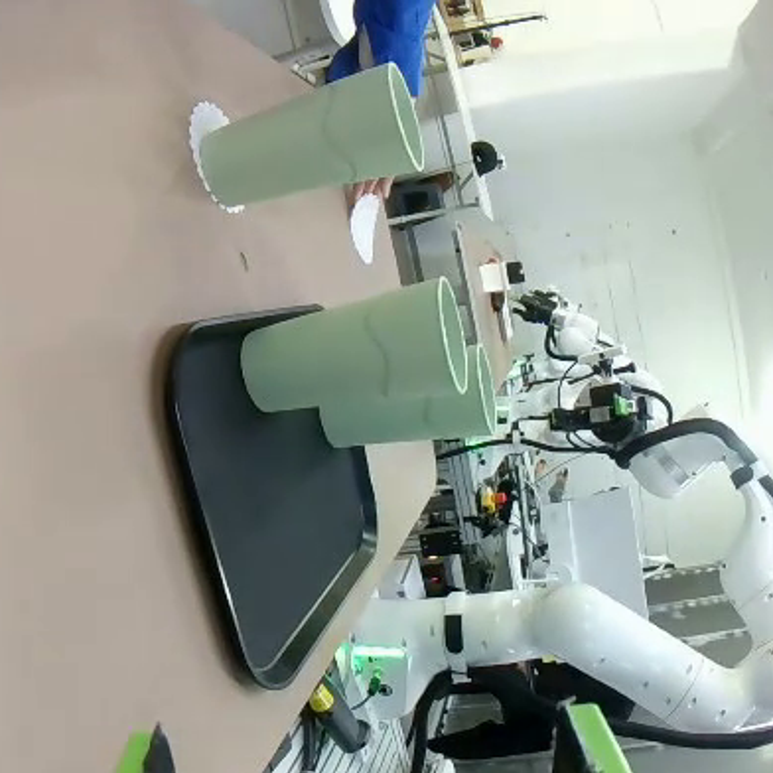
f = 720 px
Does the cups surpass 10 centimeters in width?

nope

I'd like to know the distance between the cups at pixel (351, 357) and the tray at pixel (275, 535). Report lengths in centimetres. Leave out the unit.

15.3

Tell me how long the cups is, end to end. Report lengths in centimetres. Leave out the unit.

16.7

